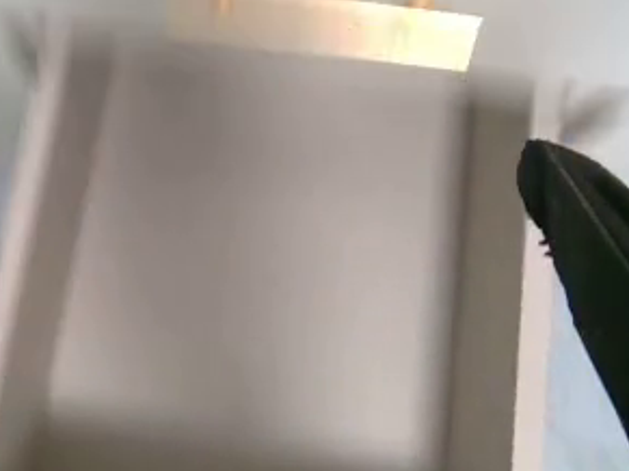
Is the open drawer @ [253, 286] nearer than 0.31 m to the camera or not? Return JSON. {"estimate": false}
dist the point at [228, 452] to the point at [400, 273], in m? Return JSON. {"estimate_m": 0.20}
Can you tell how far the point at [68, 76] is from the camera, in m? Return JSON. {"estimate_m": 0.48}
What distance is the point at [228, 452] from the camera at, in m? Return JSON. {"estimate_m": 0.58}
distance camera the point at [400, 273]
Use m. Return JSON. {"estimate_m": 0.61}
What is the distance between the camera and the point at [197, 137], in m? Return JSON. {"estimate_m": 0.60}
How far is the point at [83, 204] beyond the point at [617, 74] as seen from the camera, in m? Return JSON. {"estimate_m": 0.13}
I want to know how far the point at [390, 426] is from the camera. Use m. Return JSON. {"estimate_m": 0.59}
